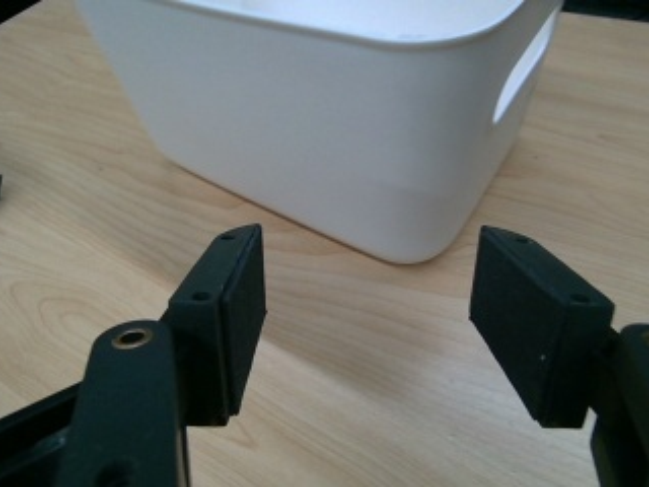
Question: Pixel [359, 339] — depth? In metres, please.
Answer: 0.244m or so.

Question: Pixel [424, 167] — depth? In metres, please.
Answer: 0.195m or so.

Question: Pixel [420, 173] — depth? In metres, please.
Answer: 0.198m or so.

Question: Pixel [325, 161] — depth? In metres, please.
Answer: 0.222m or so.

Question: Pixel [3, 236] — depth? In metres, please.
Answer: 0.328m or so.

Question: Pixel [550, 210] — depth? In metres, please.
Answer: 0.280m or so.

